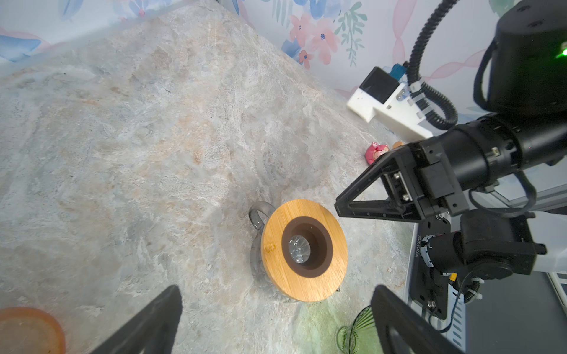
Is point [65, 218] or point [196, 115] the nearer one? Point [65, 218] is in front.
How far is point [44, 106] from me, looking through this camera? It's 29.7cm away.
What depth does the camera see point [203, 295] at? About 26.1cm.
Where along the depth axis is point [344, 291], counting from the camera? Roughly 32.0cm.
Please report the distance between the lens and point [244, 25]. It's 52.7cm away.
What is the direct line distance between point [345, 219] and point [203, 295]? Close to 26.2cm.
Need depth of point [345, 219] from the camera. 37.5cm or so.
